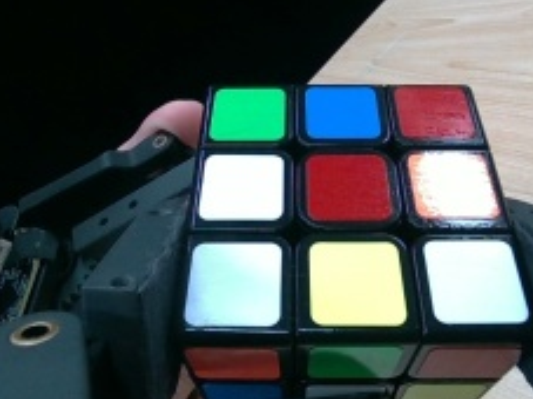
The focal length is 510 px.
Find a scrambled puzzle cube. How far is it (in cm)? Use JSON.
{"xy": [358, 292], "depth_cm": 7.5}
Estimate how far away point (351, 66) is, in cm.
47.6
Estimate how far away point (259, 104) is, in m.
0.094
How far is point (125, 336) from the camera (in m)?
0.064
